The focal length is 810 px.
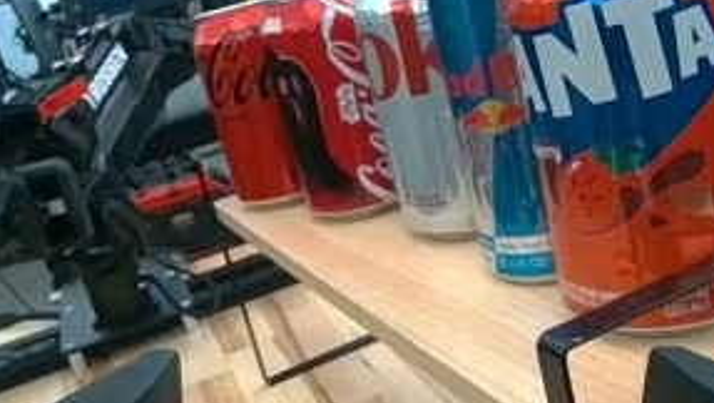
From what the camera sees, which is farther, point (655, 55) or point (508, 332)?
point (508, 332)

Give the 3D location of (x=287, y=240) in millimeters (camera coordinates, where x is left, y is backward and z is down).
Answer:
(38, -441, 22)

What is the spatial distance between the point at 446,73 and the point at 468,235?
3.62 inches

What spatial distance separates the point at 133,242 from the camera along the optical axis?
735 mm

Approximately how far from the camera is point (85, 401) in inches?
3.37

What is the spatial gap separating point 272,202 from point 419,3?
0.653 feet

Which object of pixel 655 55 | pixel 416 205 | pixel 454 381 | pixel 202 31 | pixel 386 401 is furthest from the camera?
pixel 386 401

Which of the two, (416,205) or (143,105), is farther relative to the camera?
(143,105)

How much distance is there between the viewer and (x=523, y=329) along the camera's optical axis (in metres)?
0.275

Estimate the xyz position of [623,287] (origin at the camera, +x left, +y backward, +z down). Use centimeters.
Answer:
(-8.0, -24.1, 2.6)

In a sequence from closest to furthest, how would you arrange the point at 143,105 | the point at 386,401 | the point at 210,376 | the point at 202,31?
the point at 202,31, the point at 386,401, the point at 210,376, the point at 143,105

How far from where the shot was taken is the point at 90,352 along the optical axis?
714 mm

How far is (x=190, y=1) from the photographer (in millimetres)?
1169

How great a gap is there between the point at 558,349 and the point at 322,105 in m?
0.250

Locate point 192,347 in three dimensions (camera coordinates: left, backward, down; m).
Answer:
(0.145, -0.709, 0.129)

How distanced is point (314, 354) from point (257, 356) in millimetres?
52

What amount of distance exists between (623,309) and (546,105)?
6.5cm

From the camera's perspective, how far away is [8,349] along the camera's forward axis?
75.8cm

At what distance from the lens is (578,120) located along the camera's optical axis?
0.230 metres

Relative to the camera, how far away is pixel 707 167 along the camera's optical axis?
0.740 ft

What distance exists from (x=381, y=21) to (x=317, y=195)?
128mm

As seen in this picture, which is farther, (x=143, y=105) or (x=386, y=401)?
(x=143, y=105)

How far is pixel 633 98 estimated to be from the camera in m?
0.220
